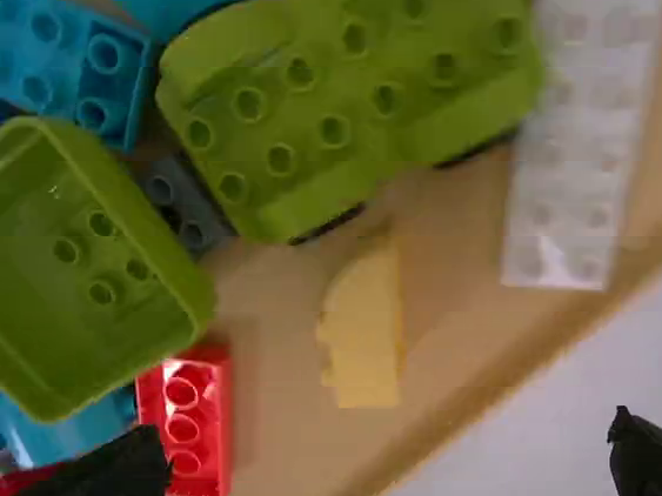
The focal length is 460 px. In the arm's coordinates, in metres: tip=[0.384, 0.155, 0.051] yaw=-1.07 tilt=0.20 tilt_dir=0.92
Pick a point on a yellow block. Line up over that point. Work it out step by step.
Yellow block: pixel (366, 326)
Going straight down, the gripper lands at: (400, 352)
Gap right in the image ≈ -0.009 m
Gap up in the image ≈ 0.008 m
Image right, in the arm's axes = (cos(yaw), sin(yaw)) = (cos(-1.07), sin(-1.07)) = (0.480, -0.877)
Image up, in the arm's axes = (-sin(yaw), cos(yaw)) = (0.877, 0.480)
Move = gap right * image right + gap up * image up = -0.009 * (0.480, -0.877) + 0.008 * (0.877, 0.480) = (0.003, 0.012) m
New position = tip + move = (0.384, 0.155) + (0.003, 0.012) = (0.387, 0.167) m
Length of the move = sqrt(0.003^2 + 0.012^2) = 0.012 m
Lined up before the move (within 0.02 m)? 0.012 < 0.02, so yes
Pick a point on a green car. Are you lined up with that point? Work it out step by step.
Green car: pixel (340, 98)
Going straight down, the gripper lands at: (400, 352)
Gap right in the image ≈ -0.015 m
Gap up in the image ≈ 0.072 m
Image right, in the arm's axes = (cos(yaw), sin(yaw)) = (cos(-1.07), sin(-1.07)) = (0.480, -0.877)
Image up, in the arm's axes = (-sin(yaw), cos(yaw)) = (0.877, 0.480)
Move = gap right * image right + gap up * image up = -0.015 * (0.480, -0.877) + 0.072 * (0.877, 0.480) = (0.056, 0.048) m
New position = tip + move = (0.384, 0.155) + (0.056, 0.048) = (0.440, 0.203) m
Length of the move = sqrt(0.056^2 + 0.048^2) = 0.074 m
Lined up (within 0.02 m)? 0.074 >= 0.02, so no
